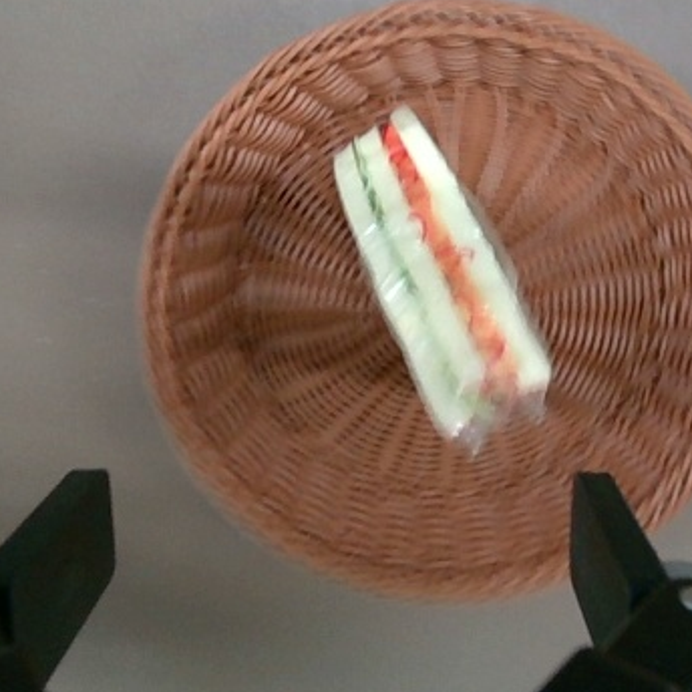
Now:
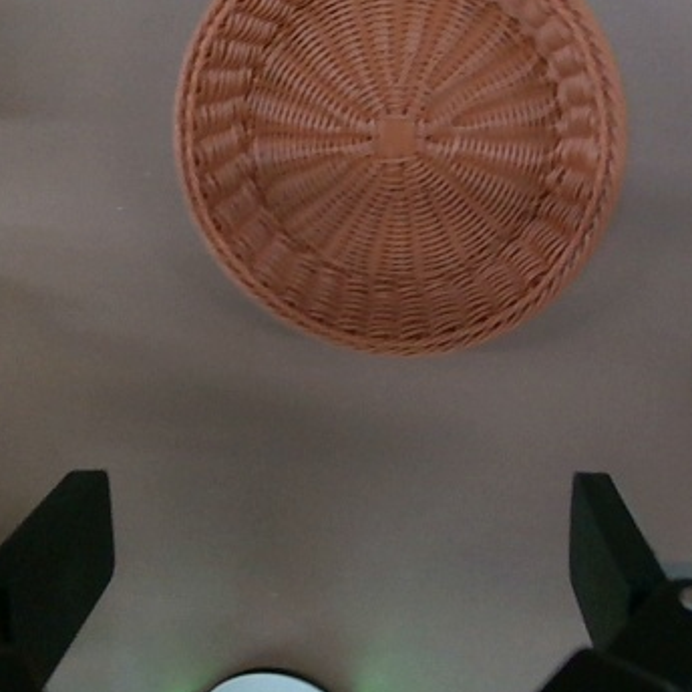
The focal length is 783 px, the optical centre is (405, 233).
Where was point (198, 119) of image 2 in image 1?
[180, 250]
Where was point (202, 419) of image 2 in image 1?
[120, 628]
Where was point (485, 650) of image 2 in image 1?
out of view
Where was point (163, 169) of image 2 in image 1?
[116, 297]
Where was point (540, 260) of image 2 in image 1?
hidden
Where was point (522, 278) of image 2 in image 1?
hidden
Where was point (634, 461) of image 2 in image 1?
out of view
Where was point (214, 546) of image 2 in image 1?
out of view
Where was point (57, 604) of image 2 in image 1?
on the gripper
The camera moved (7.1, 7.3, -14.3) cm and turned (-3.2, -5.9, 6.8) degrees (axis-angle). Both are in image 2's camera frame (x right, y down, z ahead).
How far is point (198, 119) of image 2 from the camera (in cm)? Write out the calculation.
In image 1: (180, 250)
Lens distortion: small
Corrected for the turn = (180, 250) rotated by (3.2, 5.9, -6.8) degrees = (266, 228)
Shift in y = 228 − 119 = 109 px
Pixels from centre = 228 − 233 = -5 px
Depth = (focal length × move down − pixels from centre × move ahead) ÷ shift = (783 × 7.3 − (-5) × (-14.3)) ÷ 109 = (5715.9 − 71.5) ÷ 109 = 5644.4 ÷ 109 = 51.8 cm
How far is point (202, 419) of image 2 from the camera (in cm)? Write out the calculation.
In image 1: (120, 628)
Lens distortion: small
Corrected for the turn = (120, 628) rotated by (3.2, 5.9, -6.8) degrees = (257, 589)
Shift in y = 589 − 419 = 170 px
Pixels from centre = 589 − 233 = 356 px
Depth = (focal length × move down − pixels from centre × move ahead) ÷ shift = (783 × 7.3 − 356 × (-14.3)) ÷ 170 = (5715.9 − (-5090.8)) ÷ 170 = 10806.7 ÷ 170 = 63.6 cm
